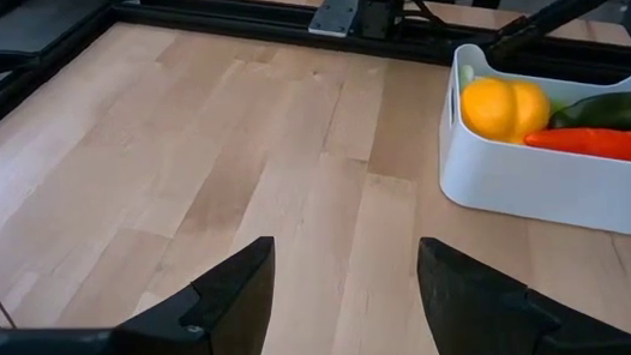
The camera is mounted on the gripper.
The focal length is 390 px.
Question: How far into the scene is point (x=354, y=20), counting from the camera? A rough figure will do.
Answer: 0.50 metres

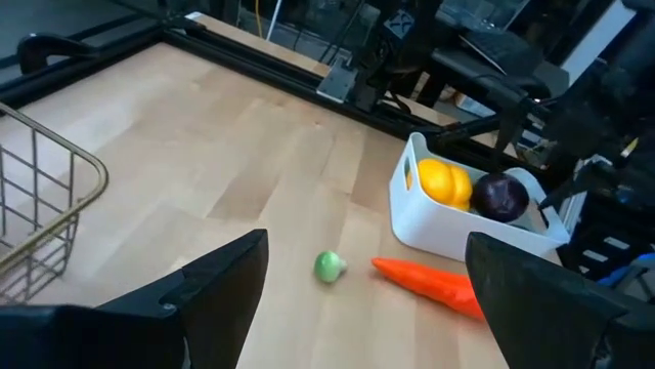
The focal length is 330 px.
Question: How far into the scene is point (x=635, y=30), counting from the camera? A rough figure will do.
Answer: 0.31 metres

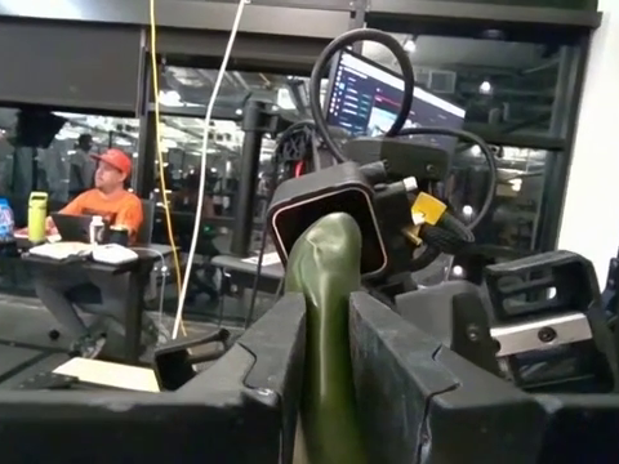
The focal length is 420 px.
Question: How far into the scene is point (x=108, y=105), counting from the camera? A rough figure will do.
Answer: 3.17 metres

